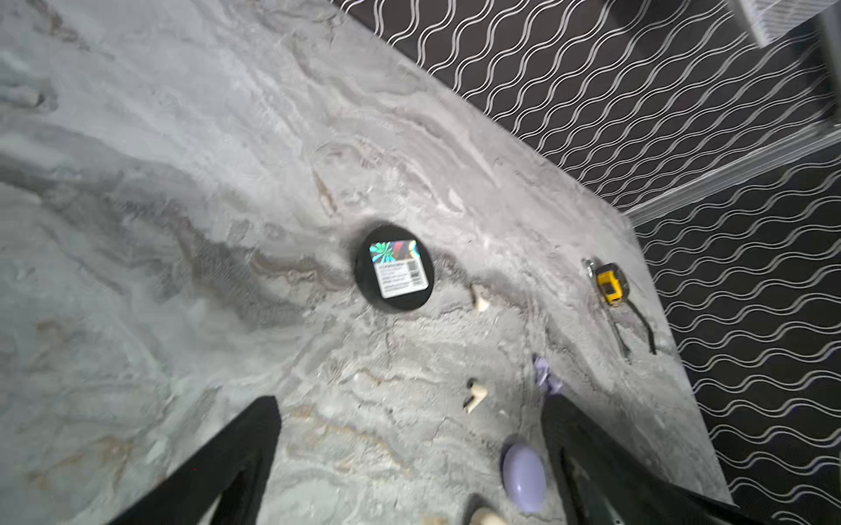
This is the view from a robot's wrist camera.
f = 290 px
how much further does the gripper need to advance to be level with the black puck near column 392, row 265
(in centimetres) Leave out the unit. 17.9
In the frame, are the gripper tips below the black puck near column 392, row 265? yes
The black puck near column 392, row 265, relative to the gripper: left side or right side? left
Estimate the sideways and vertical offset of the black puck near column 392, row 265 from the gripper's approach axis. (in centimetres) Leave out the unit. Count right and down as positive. -2.0, 5.0
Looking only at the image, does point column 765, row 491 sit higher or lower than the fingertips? lower
